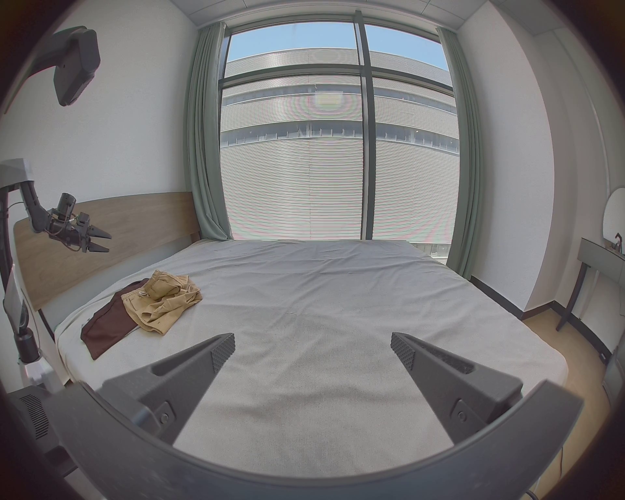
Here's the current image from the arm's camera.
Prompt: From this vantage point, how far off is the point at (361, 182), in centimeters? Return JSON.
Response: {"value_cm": 144.4}

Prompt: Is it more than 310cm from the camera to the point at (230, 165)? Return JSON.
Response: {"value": false}

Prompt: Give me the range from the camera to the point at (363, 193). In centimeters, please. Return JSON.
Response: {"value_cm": 145.7}

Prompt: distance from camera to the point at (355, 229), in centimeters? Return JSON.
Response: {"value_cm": 156.9}

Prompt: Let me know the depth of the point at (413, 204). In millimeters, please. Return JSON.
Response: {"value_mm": 1359}

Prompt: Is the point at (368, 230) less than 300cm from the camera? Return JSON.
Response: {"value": true}

